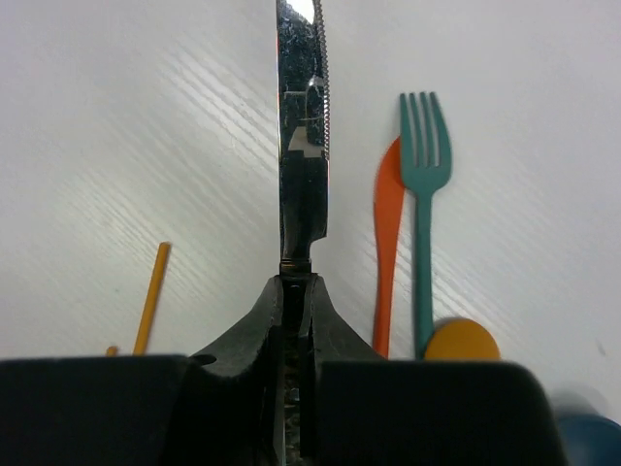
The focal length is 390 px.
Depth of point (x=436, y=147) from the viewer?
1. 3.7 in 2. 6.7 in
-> 2
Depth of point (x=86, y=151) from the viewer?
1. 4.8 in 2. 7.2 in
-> 2
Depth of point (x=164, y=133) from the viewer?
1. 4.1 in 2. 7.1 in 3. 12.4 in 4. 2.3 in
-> 2
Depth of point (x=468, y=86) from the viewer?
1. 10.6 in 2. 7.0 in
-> 2
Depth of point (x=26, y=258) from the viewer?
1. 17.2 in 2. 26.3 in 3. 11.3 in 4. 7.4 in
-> 4
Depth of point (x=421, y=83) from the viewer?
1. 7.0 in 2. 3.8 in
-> 1
